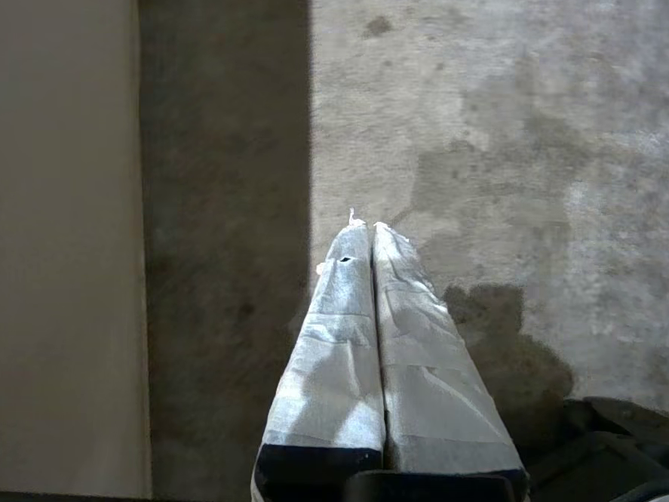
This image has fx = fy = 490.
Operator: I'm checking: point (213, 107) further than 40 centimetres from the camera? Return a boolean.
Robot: True
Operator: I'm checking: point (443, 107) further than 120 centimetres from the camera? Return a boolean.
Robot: False
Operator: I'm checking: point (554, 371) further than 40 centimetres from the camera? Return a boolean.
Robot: True
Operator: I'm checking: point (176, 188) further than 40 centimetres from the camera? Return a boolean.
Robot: True
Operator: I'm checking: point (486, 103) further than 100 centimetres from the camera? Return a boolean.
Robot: False
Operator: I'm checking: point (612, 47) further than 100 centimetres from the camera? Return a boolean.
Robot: False
